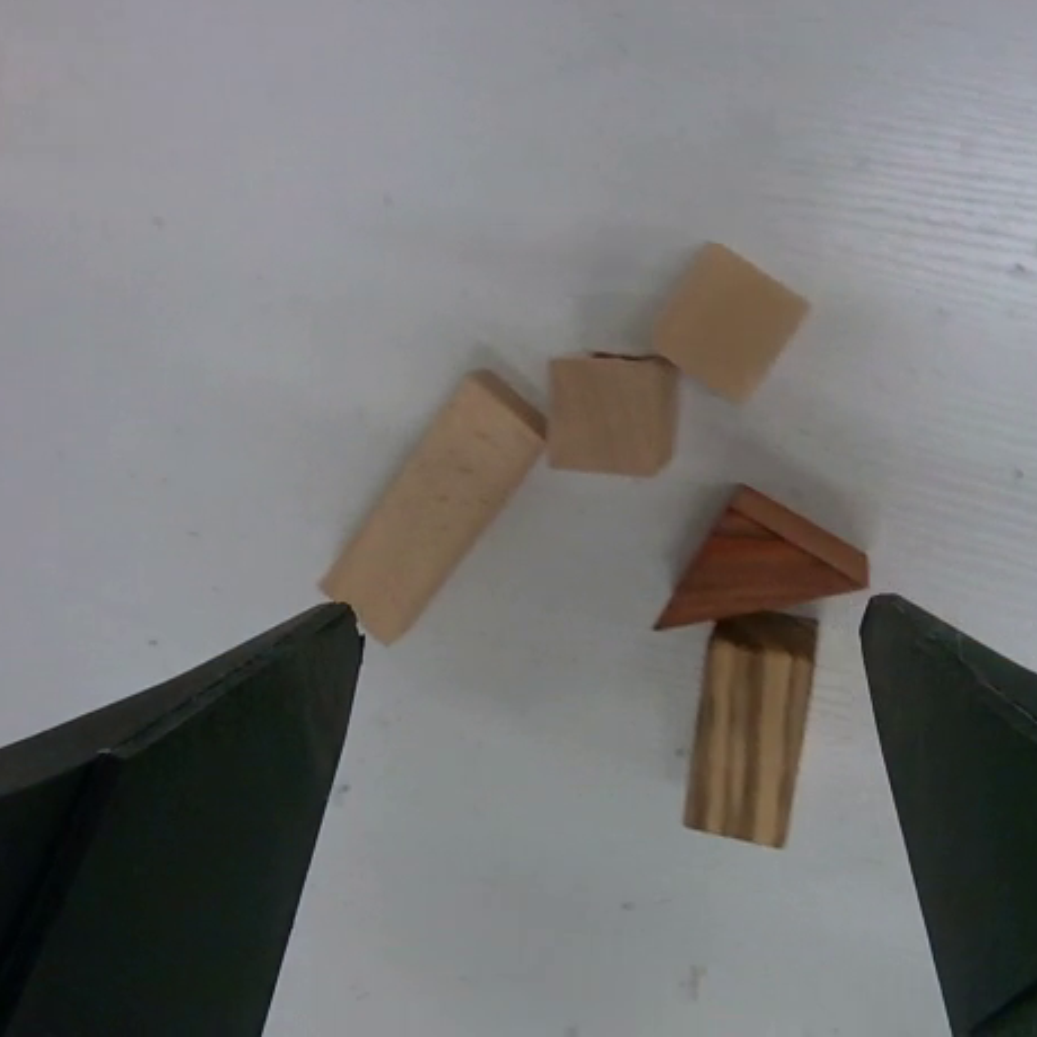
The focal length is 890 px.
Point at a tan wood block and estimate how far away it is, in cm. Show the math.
Position in the image: (483, 440)
Endpoints: (395, 477), (477, 536)
Size in pixels = √((477 - 395)² + (536 - 477)²) = 101 px
True size ≈ 3.0 cm
Distance = focal length · true size / size in pixels = 890 · 3.0 / 101 = 26.4 cm
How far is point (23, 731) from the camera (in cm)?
34.6
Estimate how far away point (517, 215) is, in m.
0.253
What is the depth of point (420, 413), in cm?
27.5
